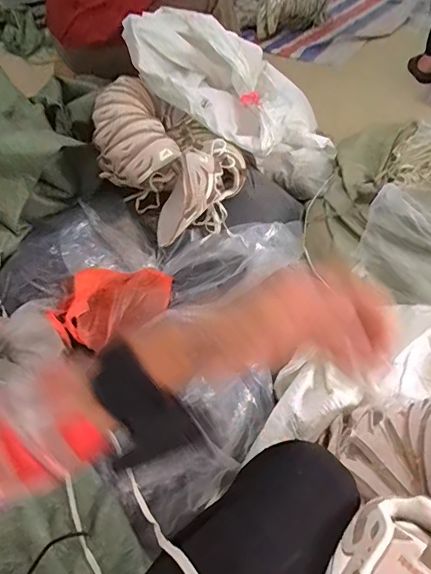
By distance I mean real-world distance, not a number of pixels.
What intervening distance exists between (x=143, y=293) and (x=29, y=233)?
35.4 cm

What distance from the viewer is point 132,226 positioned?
109.4 cm

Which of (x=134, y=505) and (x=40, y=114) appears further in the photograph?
(x=40, y=114)

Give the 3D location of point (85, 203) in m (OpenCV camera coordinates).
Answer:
(-0.361, -0.230, 1.209)

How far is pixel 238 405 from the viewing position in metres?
0.76

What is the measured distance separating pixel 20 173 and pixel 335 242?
2.594ft

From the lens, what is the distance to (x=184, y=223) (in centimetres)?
98.2

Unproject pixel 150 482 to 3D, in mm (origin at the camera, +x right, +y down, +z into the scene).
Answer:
(-99, 297, 660)

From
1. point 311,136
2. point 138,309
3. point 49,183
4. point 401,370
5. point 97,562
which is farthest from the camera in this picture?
point 311,136

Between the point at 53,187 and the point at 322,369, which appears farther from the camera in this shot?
the point at 53,187

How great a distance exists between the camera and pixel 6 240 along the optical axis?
1.09 metres

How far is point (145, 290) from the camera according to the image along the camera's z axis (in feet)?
3.37

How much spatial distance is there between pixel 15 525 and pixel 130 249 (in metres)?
0.65

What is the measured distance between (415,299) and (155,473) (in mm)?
667

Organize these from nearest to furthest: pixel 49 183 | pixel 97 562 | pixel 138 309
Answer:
pixel 97 562 → pixel 138 309 → pixel 49 183

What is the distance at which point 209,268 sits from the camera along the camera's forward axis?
1084 mm

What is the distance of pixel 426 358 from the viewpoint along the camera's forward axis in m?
0.83

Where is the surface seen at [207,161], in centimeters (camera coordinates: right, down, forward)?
(-1.7, -27.9, 97.1)

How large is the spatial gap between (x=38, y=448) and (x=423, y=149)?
120.6 cm

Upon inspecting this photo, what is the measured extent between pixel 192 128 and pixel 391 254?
1.879 ft

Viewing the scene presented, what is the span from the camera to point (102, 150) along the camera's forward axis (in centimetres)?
107.0

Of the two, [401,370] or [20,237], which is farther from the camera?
[20,237]

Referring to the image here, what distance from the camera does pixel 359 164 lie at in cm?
121.3
